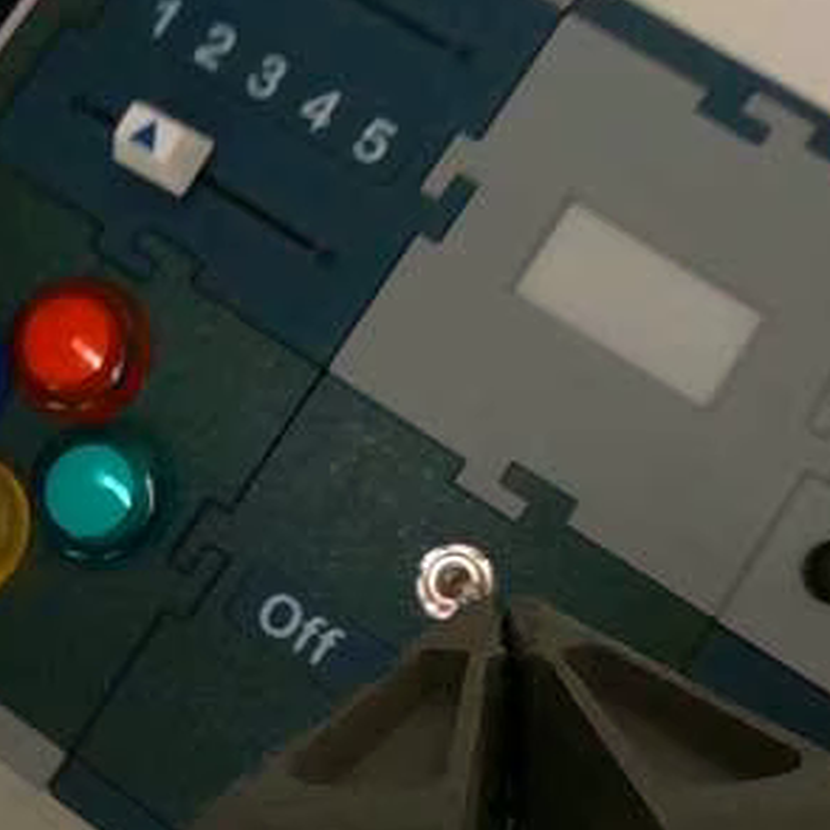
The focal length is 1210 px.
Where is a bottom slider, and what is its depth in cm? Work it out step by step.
Location: (153, 148)
Edge pixels: (115, 124), (199, 170)
Size in the image = √((199 - 115)² + (170 - 124)²) = 96 px
True size ≈ 2.0 cm
Depth = focal length × true size / size in the image = 1210 × 2.0 / 96 = 25.2 cm
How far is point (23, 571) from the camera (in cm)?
26.3
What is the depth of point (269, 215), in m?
0.271
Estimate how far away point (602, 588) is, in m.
0.253
